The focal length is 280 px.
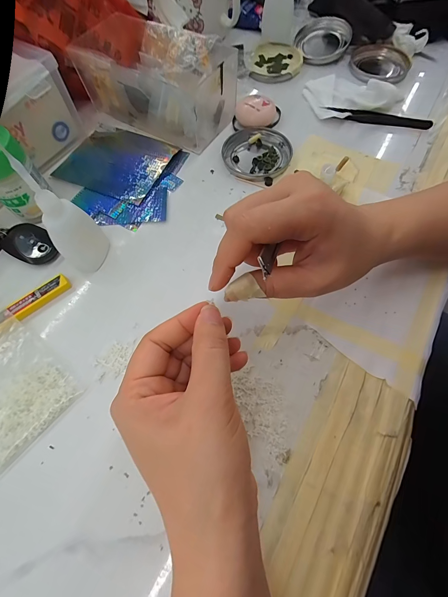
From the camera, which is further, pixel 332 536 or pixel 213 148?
pixel 213 148

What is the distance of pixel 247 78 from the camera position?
0.390 metres

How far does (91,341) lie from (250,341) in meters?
0.139

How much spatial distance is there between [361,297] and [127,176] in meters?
0.282

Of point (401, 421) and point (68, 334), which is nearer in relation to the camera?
point (401, 421)

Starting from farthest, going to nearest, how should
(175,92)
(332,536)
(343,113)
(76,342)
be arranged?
1. (343,113)
2. (175,92)
3. (76,342)
4. (332,536)

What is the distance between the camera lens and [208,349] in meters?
0.148

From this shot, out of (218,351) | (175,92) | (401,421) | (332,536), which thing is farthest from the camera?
(175,92)

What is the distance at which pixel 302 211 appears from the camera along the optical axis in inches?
5.81

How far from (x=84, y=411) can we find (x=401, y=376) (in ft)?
0.832

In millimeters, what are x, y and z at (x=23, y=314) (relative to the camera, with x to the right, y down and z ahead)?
(-179, 14, 251)

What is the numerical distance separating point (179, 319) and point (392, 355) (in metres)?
0.179

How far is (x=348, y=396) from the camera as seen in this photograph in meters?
0.217

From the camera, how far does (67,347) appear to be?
0.243 metres

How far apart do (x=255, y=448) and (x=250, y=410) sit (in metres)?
0.026

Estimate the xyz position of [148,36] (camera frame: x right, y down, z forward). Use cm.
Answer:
(-8.8, -30.6, 32.8)

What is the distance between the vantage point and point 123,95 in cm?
33.1

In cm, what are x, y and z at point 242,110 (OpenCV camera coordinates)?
(2.2, -22.7, 33.9)

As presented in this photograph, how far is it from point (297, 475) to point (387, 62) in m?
0.538

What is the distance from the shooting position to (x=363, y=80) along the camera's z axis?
1.247ft

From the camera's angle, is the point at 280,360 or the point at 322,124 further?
the point at 322,124

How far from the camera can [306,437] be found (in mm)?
209

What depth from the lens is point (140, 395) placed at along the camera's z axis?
0.149m
